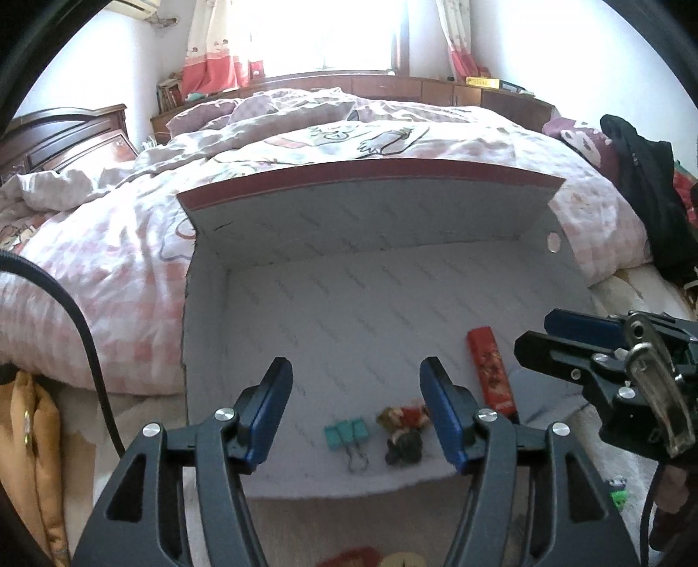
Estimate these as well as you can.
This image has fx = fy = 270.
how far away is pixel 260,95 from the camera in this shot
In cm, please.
66.9
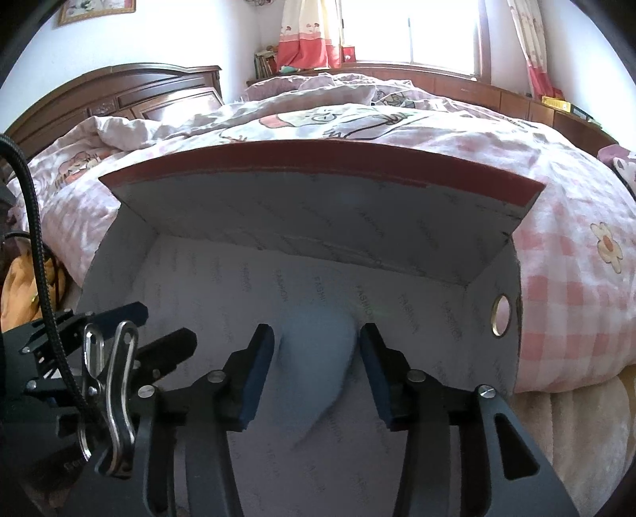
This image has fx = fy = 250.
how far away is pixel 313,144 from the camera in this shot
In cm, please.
7.6
